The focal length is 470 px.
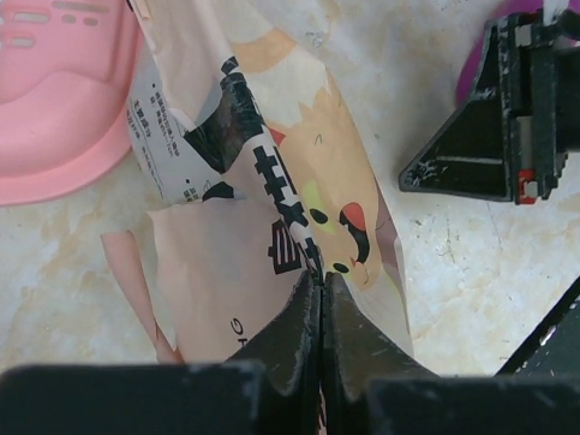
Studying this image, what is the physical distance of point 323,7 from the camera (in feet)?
1.08

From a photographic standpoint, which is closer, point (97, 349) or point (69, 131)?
point (69, 131)

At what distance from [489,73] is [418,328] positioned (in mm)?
176

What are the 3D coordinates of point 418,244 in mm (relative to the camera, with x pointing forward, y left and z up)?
(330, -92, -19)

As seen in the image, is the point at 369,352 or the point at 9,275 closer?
the point at 369,352

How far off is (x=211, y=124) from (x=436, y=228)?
0.733ft

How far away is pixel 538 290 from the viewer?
0.34 meters

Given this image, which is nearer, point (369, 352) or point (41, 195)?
point (369, 352)

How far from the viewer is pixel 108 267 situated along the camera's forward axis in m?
0.30

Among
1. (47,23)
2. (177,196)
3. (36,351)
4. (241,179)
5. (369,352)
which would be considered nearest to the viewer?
(369,352)

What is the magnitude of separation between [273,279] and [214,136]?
0.05 m

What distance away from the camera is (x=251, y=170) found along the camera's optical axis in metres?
0.14

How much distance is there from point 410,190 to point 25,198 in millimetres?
223

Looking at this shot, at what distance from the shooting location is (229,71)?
14.2cm

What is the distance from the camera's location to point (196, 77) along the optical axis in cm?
15.4

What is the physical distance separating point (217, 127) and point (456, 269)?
0.786 ft

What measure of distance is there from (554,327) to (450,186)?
148mm

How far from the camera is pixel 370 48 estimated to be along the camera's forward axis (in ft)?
1.09

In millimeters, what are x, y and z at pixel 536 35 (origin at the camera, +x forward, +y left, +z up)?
(213, -116, 86)

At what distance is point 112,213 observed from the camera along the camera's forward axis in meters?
0.30

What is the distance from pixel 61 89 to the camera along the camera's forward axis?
0.21 metres

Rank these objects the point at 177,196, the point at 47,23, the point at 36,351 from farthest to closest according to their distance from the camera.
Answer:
the point at 36,351 → the point at 47,23 → the point at 177,196

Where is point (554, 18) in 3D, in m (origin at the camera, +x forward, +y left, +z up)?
(0.215, -0.126, 0.095)
